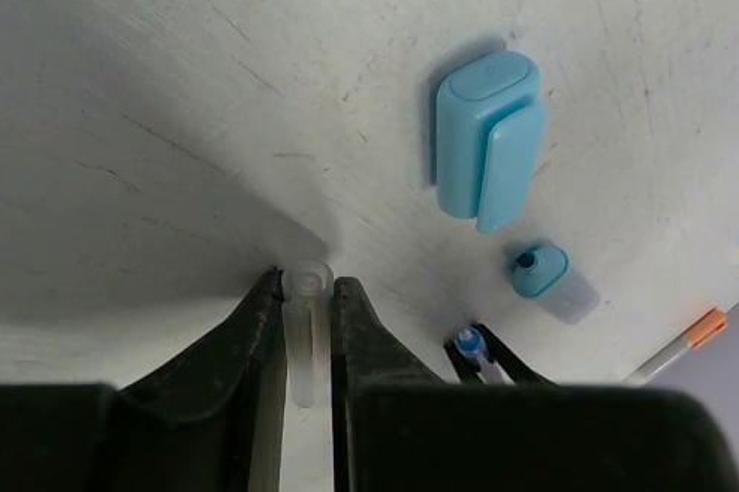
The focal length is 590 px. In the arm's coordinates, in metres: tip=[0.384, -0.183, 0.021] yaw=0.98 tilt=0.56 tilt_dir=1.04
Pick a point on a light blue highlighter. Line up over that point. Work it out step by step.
Light blue highlighter: at (489, 111)
Going straight down, the gripper lands at: (307, 280)
Offset right in the picture ~ 0.038 m
Offset up in the picture ~ 0.048 m
Picture right, in the arm's axes = (cos(yaw), sin(yaw)) = (cos(0.98), sin(0.98)) = (0.557, 0.830)
Picture up, in the arm's axes = (-sin(yaw), cos(yaw)) = (-0.830, 0.557)
Move = offset right * picture right + offset up * picture up = 0.038 * (0.557, 0.830) + 0.048 * (-0.830, 0.557) = (-0.019, 0.058) m
Target = tip + move = (0.384, -0.183) + (-0.019, 0.058) = (0.365, -0.125) m
Length of the move = sqrt((-0.019)**2 + 0.058**2) = 0.061 m
Lined up before moving (within 0.02 m)? 0.061 >= 0.02, so no
